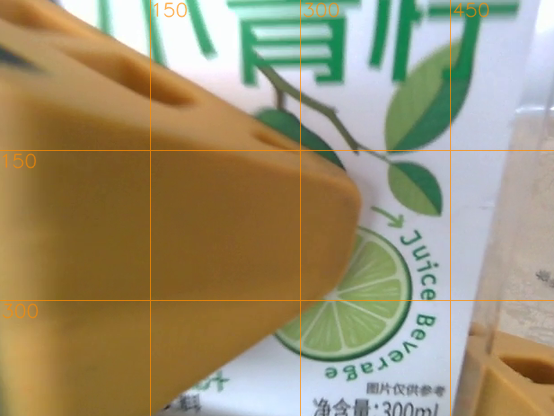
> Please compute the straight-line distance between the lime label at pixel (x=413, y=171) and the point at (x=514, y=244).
41.2 cm
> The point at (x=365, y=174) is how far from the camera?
6.0 cm
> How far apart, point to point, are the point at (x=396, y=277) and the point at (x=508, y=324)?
35.6 cm
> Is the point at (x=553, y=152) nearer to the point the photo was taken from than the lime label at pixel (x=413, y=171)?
no
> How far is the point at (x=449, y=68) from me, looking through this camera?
5.5 cm
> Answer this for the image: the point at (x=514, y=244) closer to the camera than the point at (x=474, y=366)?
no
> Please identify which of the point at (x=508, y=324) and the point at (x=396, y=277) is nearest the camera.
the point at (x=396, y=277)
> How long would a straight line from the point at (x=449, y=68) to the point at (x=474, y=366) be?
5.8 cm
